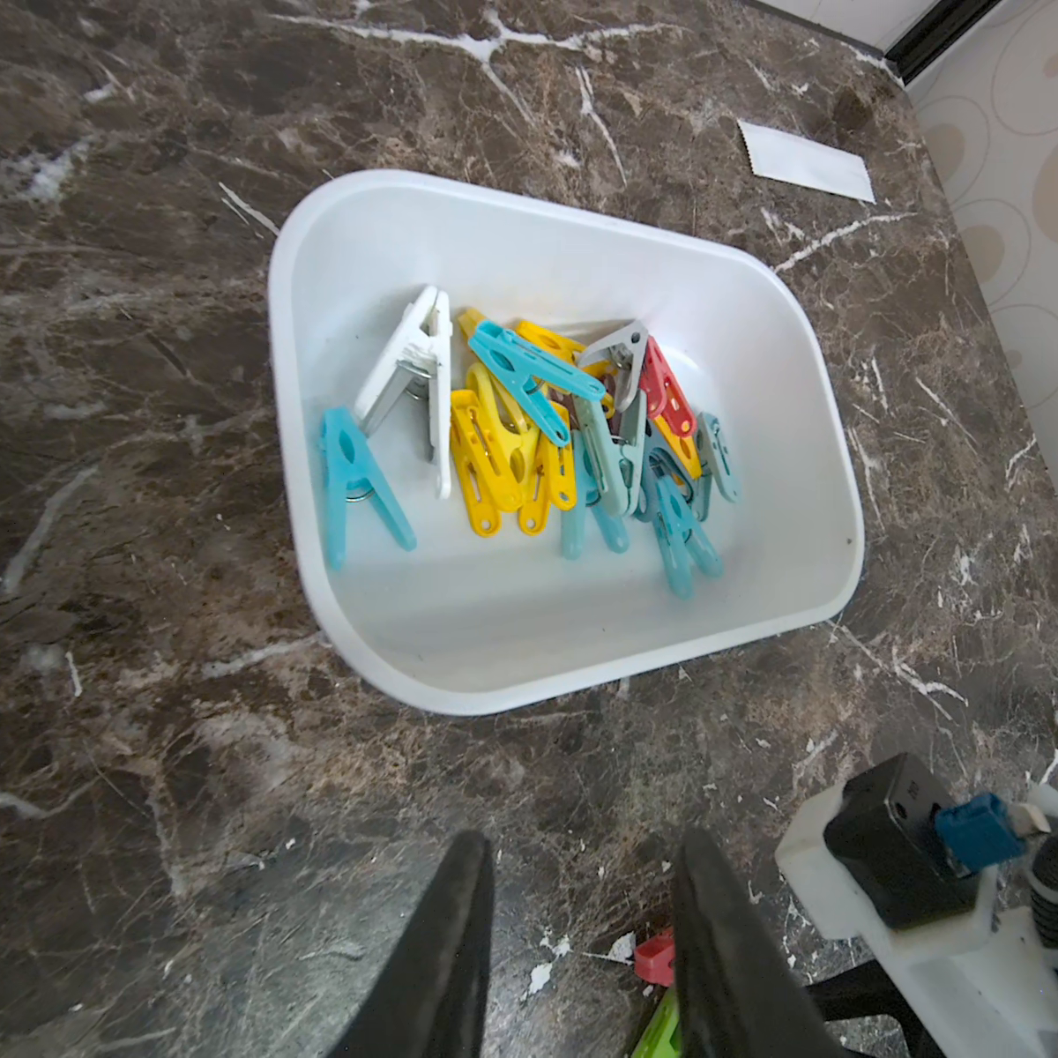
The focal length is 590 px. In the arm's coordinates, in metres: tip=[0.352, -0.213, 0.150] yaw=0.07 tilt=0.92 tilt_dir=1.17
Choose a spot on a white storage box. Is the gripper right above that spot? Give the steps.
White storage box: pixel (480, 626)
Spot straight below the gripper: (382, 797)
Gap right in the image ≈ 0.031 m
Gap up in the image ≈ 0.058 m
Image right, in the arm's axes = (cos(yaw), sin(yaw)) = (cos(0.07), sin(0.07)) = (0.998, 0.070)
Image up, in the arm's axes = (-sin(yaw), cos(yaw)) = (-0.070, 0.998)
Move = gap right × image right + gap up × image up = 0.031 × (0.998, 0.070) + 0.058 × (-0.070, 0.998) = (0.027, 0.060) m
New position = tip + move = (0.352, -0.213) + (0.027, 0.060) = (0.379, -0.153) m
Distance to move = √(0.027² + 0.060²) = 0.066 m
Lined up (within 0.02 m)? 0.066 ≥ 0.02, so no
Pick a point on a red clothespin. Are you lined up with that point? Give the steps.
Red clothespin: pixel (663, 391)
Spot straight below the gripper: (382, 797)
Gap right in the image ≈ 0.105 m
Gap up in the image ≈ 0.164 m
Image right, in the arm's axes = (cos(yaw), sin(yaw)) = (cos(0.07), sin(0.07)) = (0.998, 0.070)
Image up, in the arm's axes = (-sin(yaw), cos(yaw)) = (-0.070, 0.998)
Move = gap right × image right + gap up × image up = 0.105 × (0.998, 0.070) + 0.164 × (-0.070, 0.998) = (0.093, 0.171) m
New position = tip + move = (0.352, -0.213) + (0.093, 0.171) = (0.445, -0.042) m
Distance to move = √(0.093² + 0.171²) = 0.195 m
Lined up (within 0.02 m)? 0.195 ≥ 0.02, so no
